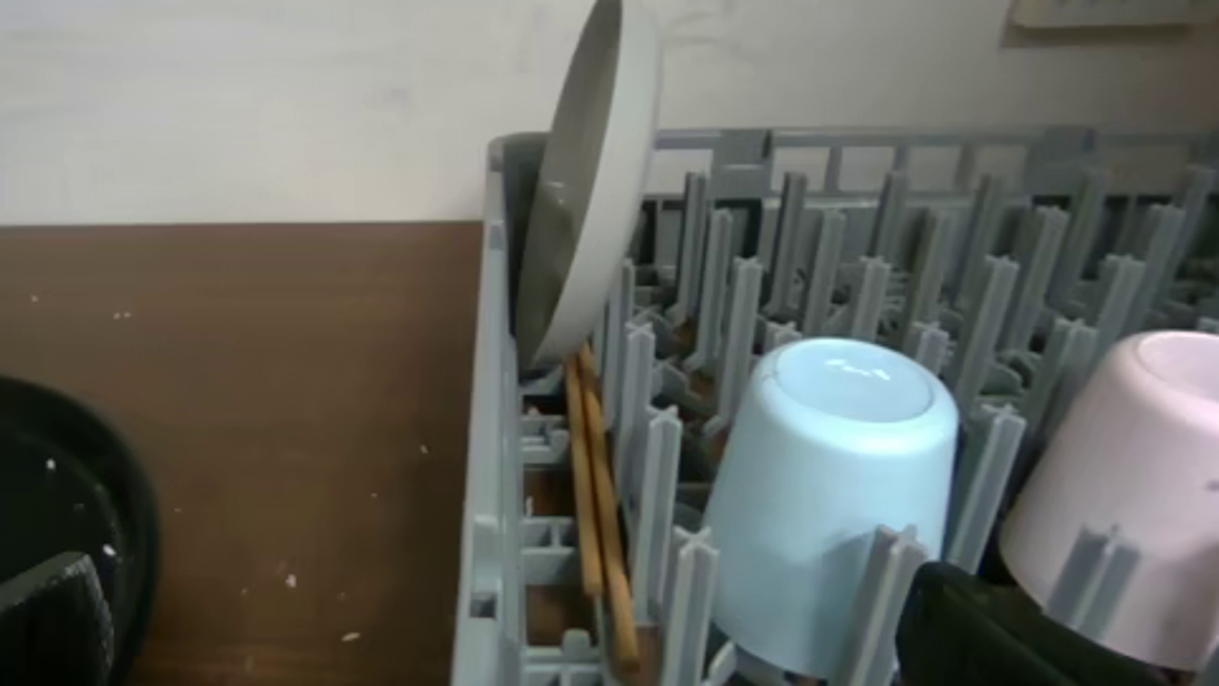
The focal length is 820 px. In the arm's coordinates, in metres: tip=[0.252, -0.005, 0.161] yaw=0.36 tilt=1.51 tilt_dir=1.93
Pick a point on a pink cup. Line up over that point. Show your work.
Pink cup: pixel (1174, 456)
Going straight down, the gripper lands: below the image
Error right in the image ≈ 0.189 m
Error up in the image ≈ 0.113 m
Image right, in the arm's axes = (cos(yaw), sin(yaw)) = (cos(0.36), sin(0.36)) = (0.936, 0.352)
Image up, in the arm's axes = (-sin(yaw), cos(yaw)) = (-0.352, 0.936)
Move = error right × image right + error up × image up = 0.189 × (0.936, 0.352) + 0.113 × (-0.352, 0.936) = (0.137, 0.172) m
New position = tip + move = (0.252, -0.005) + (0.137, 0.172) = (0.389, 0.167) m
Length of the move = √(0.137² + 0.172²) = 0.220 m
Lined up to begin with (within 0.02 m)? 0.220 ≥ 0.02, so no
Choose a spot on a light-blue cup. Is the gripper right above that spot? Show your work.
Light-blue cup: pixel (838, 461)
Going straight down, the gripper lands: below the image
Error right in the image ≈ 0.091 m
Error up in the image ≈ 0.107 m
Image right, in the arm's axes = (cos(yaw), sin(yaw)) = (cos(0.36), sin(0.36)) = (0.936, 0.352)
Image up, in the arm's axes = (-sin(yaw), cos(yaw)) = (-0.352, 0.936)
Move = error right × image right + error up × image up = 0.091 × (0.936, 0.352) + 0.107 × (-0.352, 0.936) = (0.048, 0.132) m
New position = tip + move = (0.252, -0.005) + (0.048, 0.132) = (0.300, 0.127) m
Length of the move = √(0.048² + 0.132²) = 0.140 m
Lined up (within 0.02 m)? 0.140 ≥ 0.02, so no
